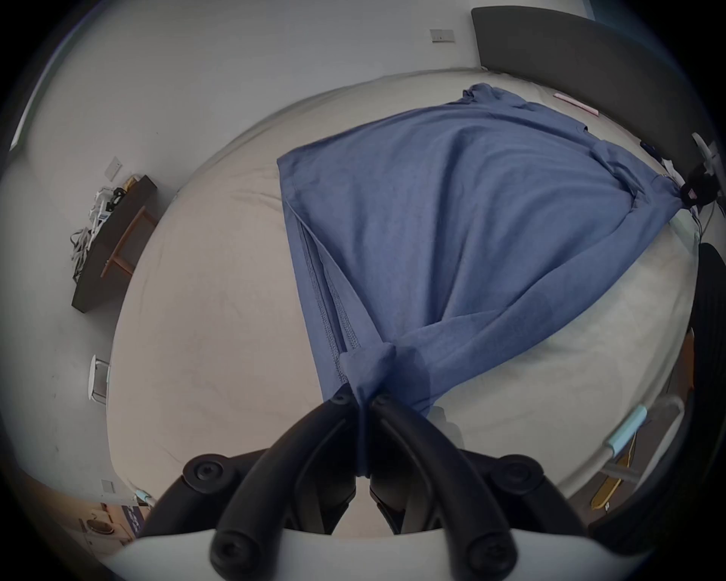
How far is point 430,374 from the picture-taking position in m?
0.119

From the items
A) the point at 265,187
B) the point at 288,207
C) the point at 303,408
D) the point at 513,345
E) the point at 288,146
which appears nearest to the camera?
the point at 513,345

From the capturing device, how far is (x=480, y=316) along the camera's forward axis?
0.125 meters

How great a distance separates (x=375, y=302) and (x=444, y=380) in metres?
0.077

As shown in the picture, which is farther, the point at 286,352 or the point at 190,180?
the point at 190,180

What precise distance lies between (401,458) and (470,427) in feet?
0.273

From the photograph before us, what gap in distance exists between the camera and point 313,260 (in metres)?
0.203

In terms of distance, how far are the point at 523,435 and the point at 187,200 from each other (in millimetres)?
1003

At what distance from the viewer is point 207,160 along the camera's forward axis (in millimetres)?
868

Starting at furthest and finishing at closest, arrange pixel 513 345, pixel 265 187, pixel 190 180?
pixel 190 180 > pixel 265 187 > pixel 513 345

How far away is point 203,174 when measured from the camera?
708mm

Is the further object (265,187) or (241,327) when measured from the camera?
(265,187)

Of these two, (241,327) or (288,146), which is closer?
(241,327)

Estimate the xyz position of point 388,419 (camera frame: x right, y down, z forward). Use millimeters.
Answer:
(10, 50, 74)

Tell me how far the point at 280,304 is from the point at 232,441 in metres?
0.149

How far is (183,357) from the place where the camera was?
0.213 m

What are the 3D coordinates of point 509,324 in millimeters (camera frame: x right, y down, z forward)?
(95, 21, 118)

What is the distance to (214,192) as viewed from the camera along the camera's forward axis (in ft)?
1.538

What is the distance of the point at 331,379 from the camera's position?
0.494 feet

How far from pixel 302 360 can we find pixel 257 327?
0.067 metres

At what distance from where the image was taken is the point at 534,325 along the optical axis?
0.115 metres

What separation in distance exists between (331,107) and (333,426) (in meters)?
0.875

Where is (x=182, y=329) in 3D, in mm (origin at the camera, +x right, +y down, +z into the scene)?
(-264, 55, 238)
